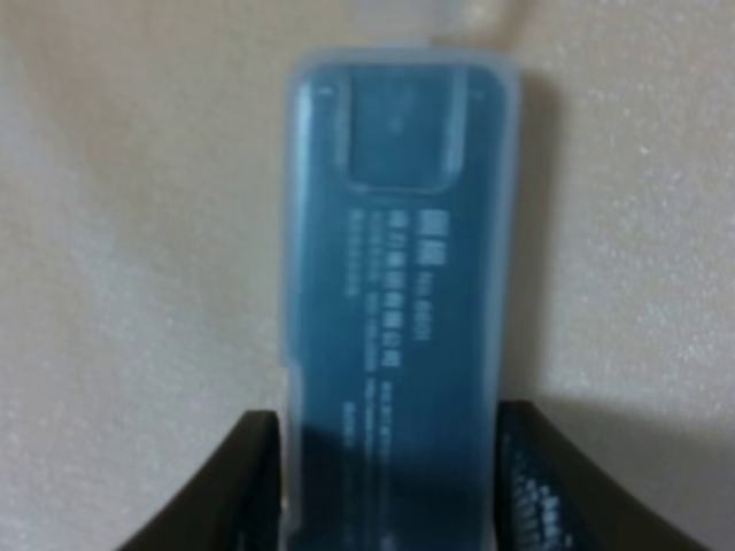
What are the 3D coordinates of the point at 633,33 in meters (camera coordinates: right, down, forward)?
(0.041, -0.038, 0.111)

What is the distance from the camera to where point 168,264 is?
12.4cm

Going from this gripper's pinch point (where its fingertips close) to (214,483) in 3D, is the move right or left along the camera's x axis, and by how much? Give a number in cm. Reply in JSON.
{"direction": "left", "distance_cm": 2.3}

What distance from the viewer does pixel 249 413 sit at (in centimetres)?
11.2

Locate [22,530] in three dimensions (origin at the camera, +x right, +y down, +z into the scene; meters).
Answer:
(-0.066, 0.049, 0.135)

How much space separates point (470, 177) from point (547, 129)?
0.022m

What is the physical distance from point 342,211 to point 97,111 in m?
0.050

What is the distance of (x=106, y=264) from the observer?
125mm

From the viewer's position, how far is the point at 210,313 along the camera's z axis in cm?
12.5

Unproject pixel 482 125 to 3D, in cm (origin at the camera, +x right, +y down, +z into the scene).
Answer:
(1.6, -2.1, 10.0)

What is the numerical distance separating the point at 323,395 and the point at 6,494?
0.072 m

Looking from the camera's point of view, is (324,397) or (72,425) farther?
(72,425)

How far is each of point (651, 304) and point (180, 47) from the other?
0.090 m

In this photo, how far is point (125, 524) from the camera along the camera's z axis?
133 mm

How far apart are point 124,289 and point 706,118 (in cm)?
10.2

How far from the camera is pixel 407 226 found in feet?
0.335

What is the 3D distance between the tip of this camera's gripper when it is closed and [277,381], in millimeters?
23

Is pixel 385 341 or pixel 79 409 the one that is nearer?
pixel 385 341

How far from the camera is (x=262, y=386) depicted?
0.126 metres

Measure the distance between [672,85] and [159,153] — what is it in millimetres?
85

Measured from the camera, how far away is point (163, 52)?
0.118 meters

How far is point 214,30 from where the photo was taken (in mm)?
117

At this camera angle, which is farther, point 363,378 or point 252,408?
point 252,408

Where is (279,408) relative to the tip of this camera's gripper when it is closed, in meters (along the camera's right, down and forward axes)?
(-0.019, -0.006, 0.006)
